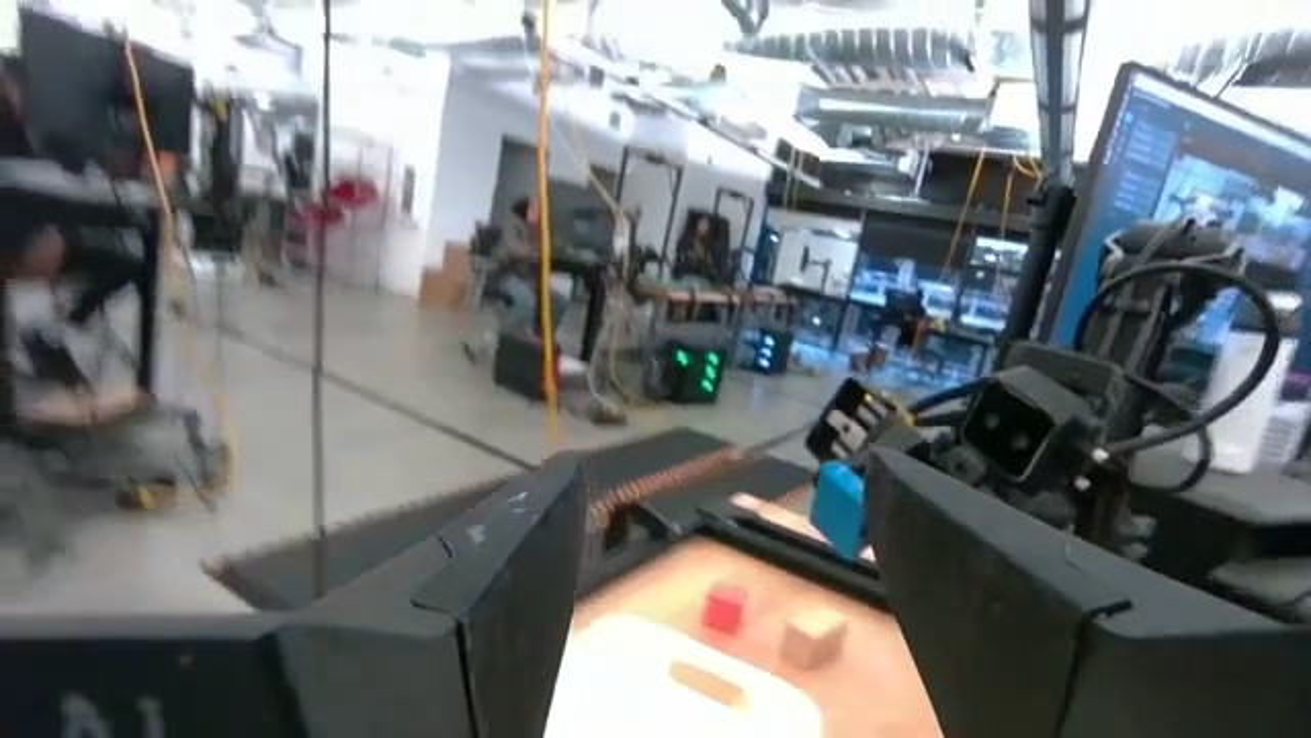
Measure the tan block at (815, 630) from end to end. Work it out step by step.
True size ≈ 4.6 cm
Edges: (815, 609), (815, 667)
Size in the image = 667 - 609 = 58 px
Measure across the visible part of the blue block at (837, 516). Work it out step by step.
True size ≈ 5.4 cm
Edges: (833, 462), (840, 554)
Size in the image = sqrt((840 - 833)^2 + (554 - 462)^2) = 92 px
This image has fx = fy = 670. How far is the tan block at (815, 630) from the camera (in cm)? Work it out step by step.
Distance = focal length * true size / size in the image = 670 * 4.6 / 58 = 53.1 cm
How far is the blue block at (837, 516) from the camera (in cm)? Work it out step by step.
Distance = focal length * true size / size in the image = 670 * 5.4 / 92 = 39.3 cm
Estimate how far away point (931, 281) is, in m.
5.085
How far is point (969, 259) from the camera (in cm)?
501.0
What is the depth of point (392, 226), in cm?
584.9
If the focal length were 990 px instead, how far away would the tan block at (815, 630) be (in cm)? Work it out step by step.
Distance = focal length * true size / size in the image = 990 * 4.6 / 58 = 78.5 cm
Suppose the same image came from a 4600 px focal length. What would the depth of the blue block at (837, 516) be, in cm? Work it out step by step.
Distance = focal length * true size / size in the image = 4600 * 5.4 / 92 = 270.0 cm
